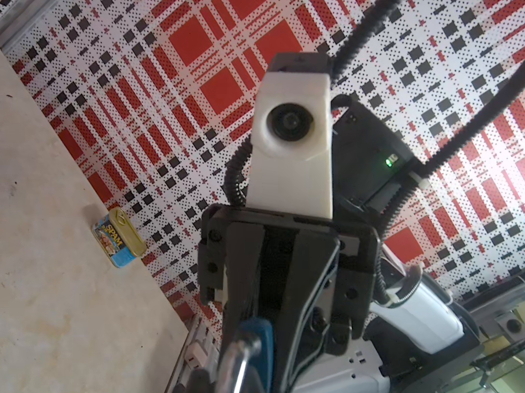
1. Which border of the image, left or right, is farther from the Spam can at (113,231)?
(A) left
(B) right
B
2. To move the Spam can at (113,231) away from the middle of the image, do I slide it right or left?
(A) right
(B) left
B
